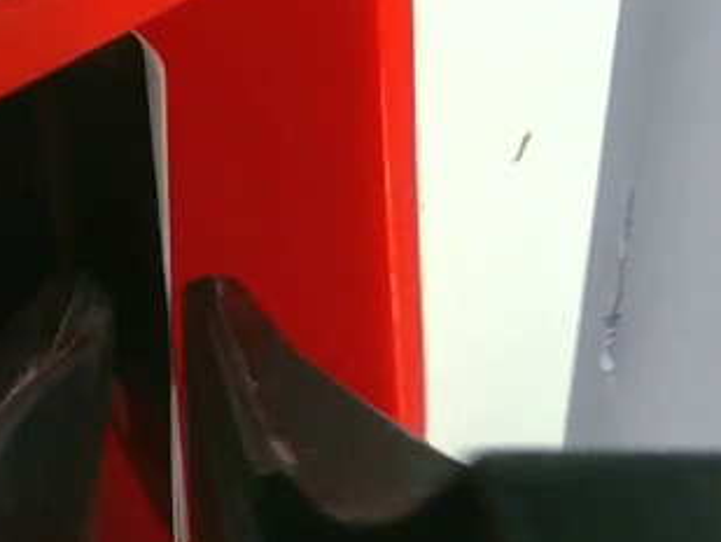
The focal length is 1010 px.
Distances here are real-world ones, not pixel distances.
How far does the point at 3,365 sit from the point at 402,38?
0.263ft

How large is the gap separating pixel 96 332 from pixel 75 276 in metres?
0.017

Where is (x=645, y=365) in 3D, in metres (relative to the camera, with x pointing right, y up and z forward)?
(0.130, -0.043, 0.516)

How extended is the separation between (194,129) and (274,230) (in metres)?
0.022

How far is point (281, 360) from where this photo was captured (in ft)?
0.333

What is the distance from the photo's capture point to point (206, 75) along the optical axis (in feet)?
0.539

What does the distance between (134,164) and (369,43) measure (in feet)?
0.134

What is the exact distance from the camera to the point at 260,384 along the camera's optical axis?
0.309 feet

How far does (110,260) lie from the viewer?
136 millimetres

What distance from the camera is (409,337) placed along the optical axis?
0.587 ft

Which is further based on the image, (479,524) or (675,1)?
(675,1)

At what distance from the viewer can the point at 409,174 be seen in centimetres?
16.2

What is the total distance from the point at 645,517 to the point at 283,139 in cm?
13.3

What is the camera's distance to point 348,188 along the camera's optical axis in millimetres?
163

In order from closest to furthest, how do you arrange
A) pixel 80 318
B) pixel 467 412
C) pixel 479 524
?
pixel 479 524, pixel 80 318, pixel 467 412

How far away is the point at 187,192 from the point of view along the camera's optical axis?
0.599ft

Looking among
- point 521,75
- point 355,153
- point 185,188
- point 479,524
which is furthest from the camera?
point 521,75

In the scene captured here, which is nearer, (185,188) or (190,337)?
(190,337)

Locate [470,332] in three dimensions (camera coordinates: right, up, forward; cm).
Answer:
(3.9, -2.2, 39.9)

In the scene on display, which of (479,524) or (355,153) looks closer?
(479,524)

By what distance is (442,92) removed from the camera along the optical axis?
1.069 ft

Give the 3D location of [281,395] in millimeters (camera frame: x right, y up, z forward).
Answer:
(-7, -11, 92)

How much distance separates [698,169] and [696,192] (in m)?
0.011
